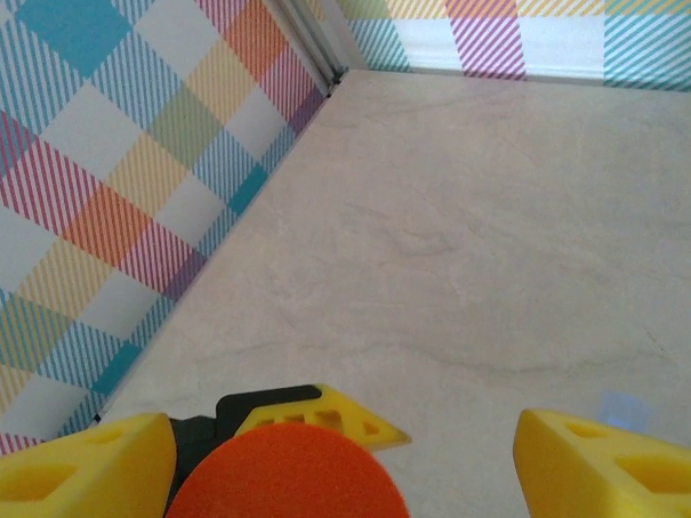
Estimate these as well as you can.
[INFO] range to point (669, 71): 45.2 cm
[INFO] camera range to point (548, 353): 38.9 cm
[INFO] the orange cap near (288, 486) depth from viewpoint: 8.5 cm
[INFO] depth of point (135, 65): 55.8 cm
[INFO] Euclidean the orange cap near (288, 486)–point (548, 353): 35.9 cm
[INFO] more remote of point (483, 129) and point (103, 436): Point (483, 129)
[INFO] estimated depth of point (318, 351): 49.3 cm
